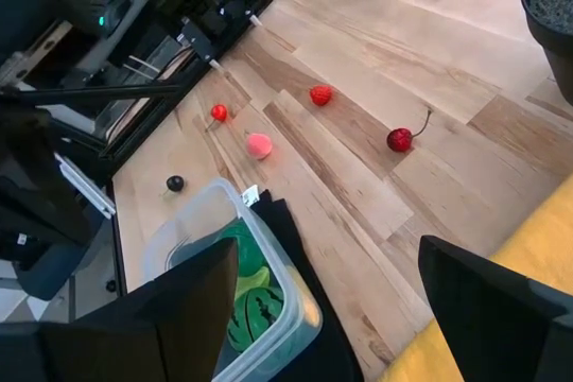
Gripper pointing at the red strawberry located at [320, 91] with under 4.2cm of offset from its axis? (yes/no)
Yes.
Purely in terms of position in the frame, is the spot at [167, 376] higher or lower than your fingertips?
Lower.
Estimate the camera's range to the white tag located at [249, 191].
About 42.8cm.
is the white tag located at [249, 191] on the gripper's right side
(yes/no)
No.
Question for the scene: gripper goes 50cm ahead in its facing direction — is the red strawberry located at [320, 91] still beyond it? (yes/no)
No.
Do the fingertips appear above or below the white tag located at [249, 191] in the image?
Below.
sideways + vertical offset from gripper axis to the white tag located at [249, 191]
Left by 7.5cm; down by 9.4cm.
